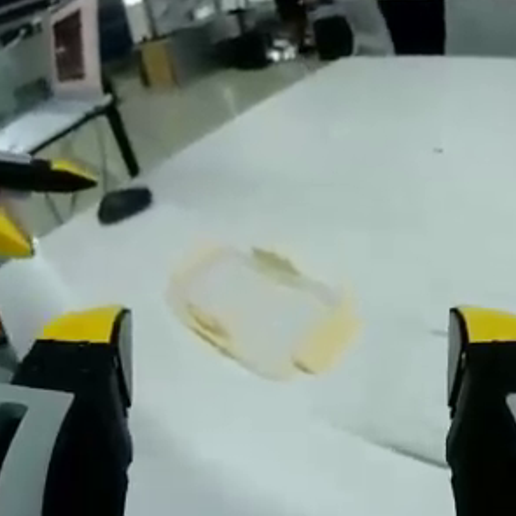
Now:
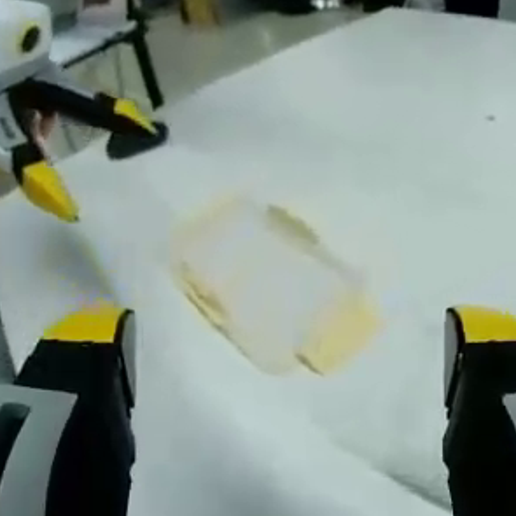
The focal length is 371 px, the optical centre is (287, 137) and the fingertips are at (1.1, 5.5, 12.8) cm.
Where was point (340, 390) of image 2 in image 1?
[334, 385]
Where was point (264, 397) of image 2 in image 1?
[271, 399]
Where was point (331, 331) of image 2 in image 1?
[321, 341]
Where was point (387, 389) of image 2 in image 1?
[375, 378]
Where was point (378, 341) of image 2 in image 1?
[362, 343]
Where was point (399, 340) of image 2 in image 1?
[381, 339]
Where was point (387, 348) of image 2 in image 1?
[371, 347]
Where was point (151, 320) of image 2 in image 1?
[164, 353]
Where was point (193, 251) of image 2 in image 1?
[194, 292]
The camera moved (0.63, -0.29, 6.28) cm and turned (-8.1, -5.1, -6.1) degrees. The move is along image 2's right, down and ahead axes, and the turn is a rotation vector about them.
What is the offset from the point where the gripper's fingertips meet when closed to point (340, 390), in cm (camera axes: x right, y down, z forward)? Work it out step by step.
Match in image 1: (334, 385)
Lens distortion: large, but it mostly cancels out here
Without the rotation = (334, 385) rotated by (8.1, 5.1, 6.1) degrees = (341, 323)
Shift in y = 323 - 390 = -67 px
Pixels from centre = 323 - 137 = 186 px
Depth = (focal length * move down - pixels from centre * move ahead) / shift = (371 * (-0.29) - 186 * 6.28) / (-67) = (-107.59 - 1168.08) / (-67) = -1275.67 / (-67) = 19.0 cm
Right of the camera ~ 3.3 cm
Down from the camera ~ 15.8 cm
Offset = (right, down, depth) - fingertips = (3.3, 15.8, 19.0) - (1.1, 5.5, 12.8) = (2.2, 10.3, 6.2) cm
Between the fingers? no
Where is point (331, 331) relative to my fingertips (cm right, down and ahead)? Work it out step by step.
Match in image 1: (321, 341)
Lens distortion: too large to triangulate
Depth ~ 23.9 cm
Right of the camera ~ 3.1 cm
Down from the camera ~ 13.9 cm
Offset = (right, down, depth) - fingertips = (3.1, 13.9, 23.9) - (1.1, 5.5, 12.8) = (2.0, 8.4, 11.1) cm
Between the fingers? no
